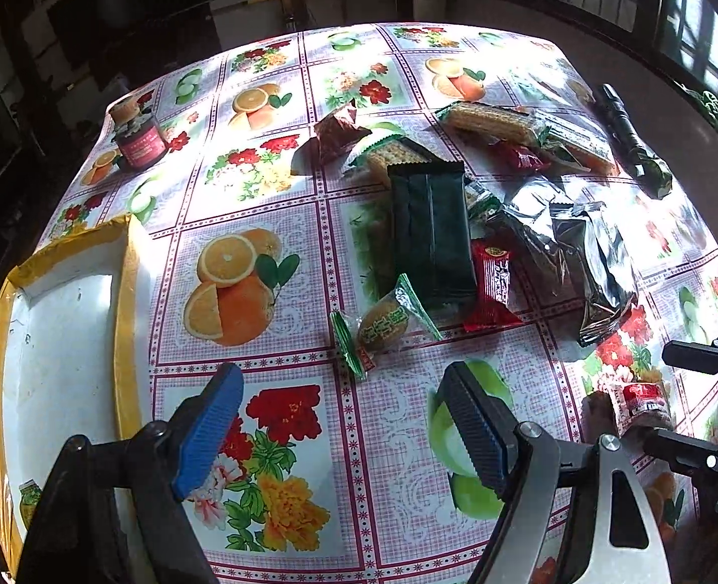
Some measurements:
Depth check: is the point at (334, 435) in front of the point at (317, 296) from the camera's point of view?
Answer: yes
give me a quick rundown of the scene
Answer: A two-jaw gripper is over a table covered with a fruit and flower print cloth. Wrapped snacks in green, red, silver and clear packaging are scattered on it, with a small jar toward the back left. An open box with yellow edges sits on the left, and part of a second gripper shows on the right.
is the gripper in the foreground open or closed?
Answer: It's open, with nothing between the jaws.
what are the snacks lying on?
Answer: a table with a fruit and flower patterned tablecloth
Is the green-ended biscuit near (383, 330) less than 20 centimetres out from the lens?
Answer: yes
